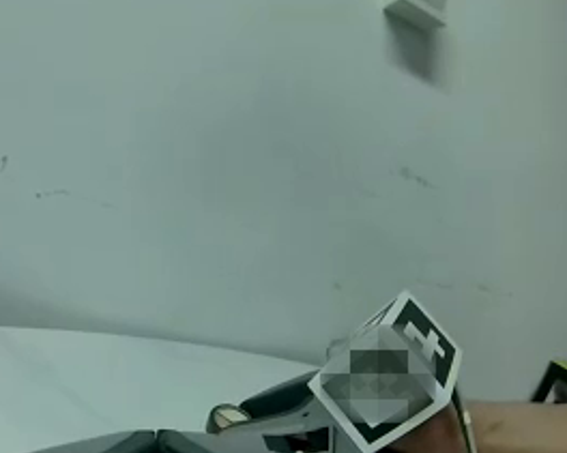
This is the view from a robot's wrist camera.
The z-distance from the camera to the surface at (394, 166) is twenty-one inches.
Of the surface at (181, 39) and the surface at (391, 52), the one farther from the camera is the surface at (391, 52).
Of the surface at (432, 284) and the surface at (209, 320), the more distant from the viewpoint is the surface at (432, 284).
